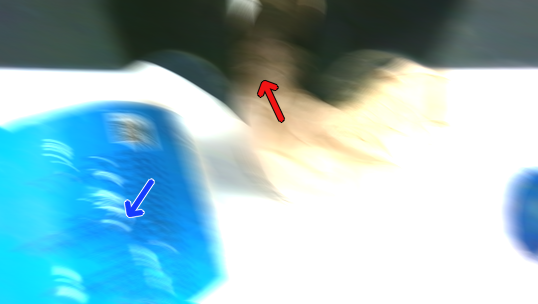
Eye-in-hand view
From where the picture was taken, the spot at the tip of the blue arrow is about 11 cm away.
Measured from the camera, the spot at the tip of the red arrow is 11 cm away.
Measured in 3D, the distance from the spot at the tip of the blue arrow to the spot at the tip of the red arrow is 8 cm.
